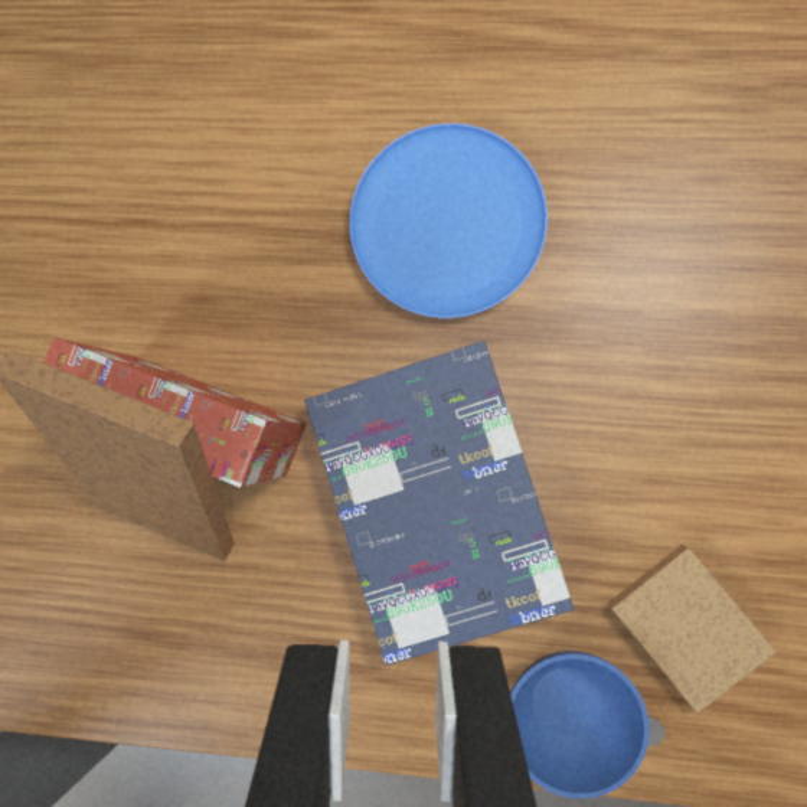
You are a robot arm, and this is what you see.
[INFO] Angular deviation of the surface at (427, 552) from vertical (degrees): 90 degrees
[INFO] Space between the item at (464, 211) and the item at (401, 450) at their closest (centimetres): 2.2 cm
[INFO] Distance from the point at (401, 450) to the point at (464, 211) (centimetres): 17.4 cm
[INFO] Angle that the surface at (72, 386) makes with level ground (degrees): 32 degrees
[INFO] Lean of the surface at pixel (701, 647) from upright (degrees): 90 degrees
